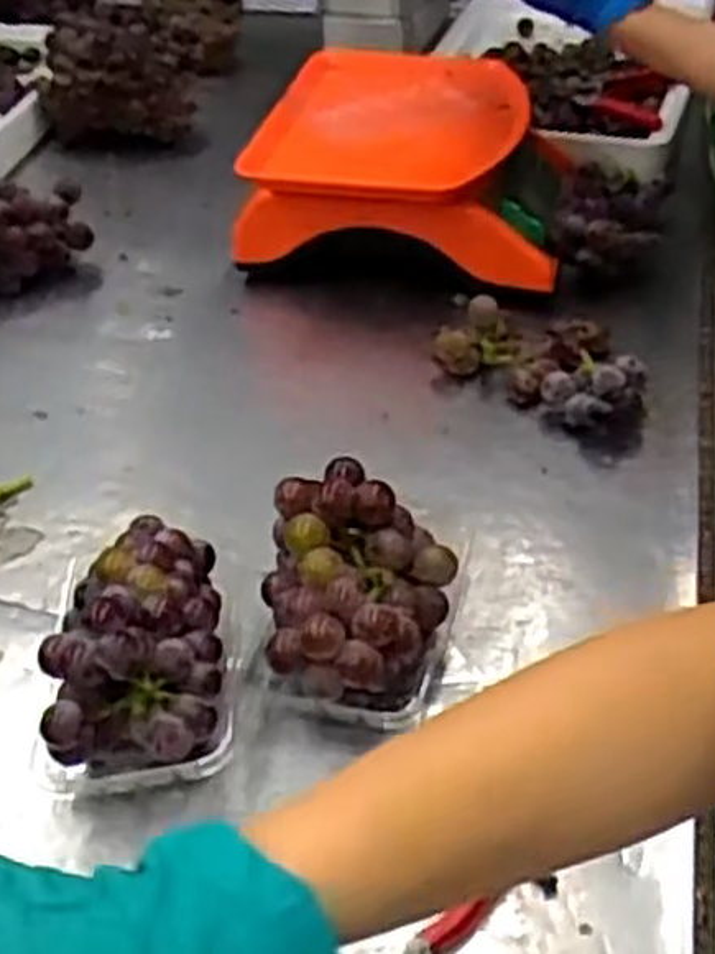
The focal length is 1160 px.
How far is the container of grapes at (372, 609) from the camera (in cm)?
68.4
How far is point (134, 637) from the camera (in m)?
0.626
